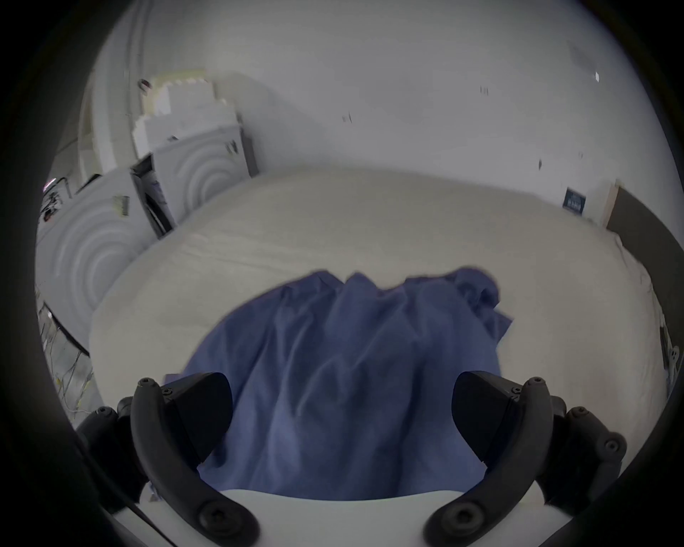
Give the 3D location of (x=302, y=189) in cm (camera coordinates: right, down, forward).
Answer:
(-13.6, -29.0, 64.2)

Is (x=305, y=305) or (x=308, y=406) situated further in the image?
(x=305, y=305)

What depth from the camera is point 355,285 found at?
25.1cm

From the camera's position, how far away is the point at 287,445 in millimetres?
125

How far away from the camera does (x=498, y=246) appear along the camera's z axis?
339 millimetres

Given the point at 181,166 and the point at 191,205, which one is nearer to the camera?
the point at 181,166

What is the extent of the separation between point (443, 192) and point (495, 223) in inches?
8.82

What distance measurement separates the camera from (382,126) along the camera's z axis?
773 mm

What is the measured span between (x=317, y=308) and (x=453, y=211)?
44.0cm

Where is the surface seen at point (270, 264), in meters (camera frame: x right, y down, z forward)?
(-0.128, -0.018, 0.343)

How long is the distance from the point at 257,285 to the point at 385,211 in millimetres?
338

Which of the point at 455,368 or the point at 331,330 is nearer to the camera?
the point at 455,368

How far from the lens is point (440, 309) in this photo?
0.194 metres

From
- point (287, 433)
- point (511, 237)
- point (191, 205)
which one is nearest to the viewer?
point (287, 433)

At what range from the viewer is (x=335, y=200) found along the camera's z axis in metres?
0.537

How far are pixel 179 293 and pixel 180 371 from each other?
0.173 meters

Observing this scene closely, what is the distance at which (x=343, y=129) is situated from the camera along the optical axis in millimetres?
841

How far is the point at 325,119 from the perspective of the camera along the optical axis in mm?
828

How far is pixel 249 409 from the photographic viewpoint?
15.5 cm

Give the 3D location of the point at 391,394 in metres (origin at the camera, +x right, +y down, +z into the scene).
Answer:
(0.041, 0.101, 0.148)

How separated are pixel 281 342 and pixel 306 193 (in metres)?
0.512

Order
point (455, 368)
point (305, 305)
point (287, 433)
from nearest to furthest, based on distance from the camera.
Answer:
1. point (287, 433)
2. point (455, 368)
3. point (305, 305)

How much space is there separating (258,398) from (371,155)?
104.0cm
